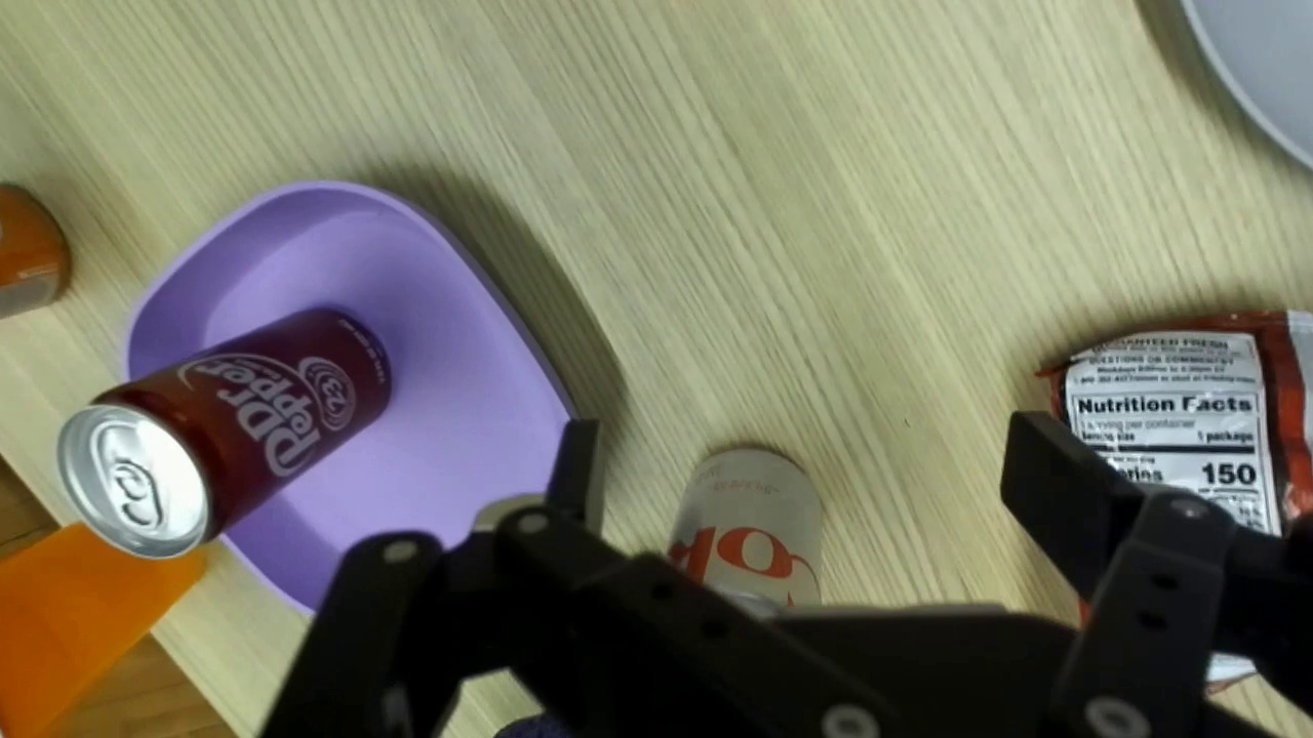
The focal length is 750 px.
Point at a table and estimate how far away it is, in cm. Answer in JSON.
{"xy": [800, 256], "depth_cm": 27.3}
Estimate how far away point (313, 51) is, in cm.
28.4
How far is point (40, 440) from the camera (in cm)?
38.3
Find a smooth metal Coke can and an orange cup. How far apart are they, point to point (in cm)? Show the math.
Smooth metal Coke can: pixel (755, 522), depth ≈ 25.4 cm
Orange cup: pixel (83, 626), depth ≈ 32.3 cm
Difference across the image ≈ 28.5 cm
Depth difference = 32.3 - 25.4 = 6.9 cm
Straight-line distance = √(difference across the image² + depth difference²) = √(28.5² + 6.9²) = 29.3 cm
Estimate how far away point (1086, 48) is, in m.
0.234
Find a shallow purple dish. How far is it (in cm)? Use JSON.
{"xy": [462, 409], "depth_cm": 32.1}
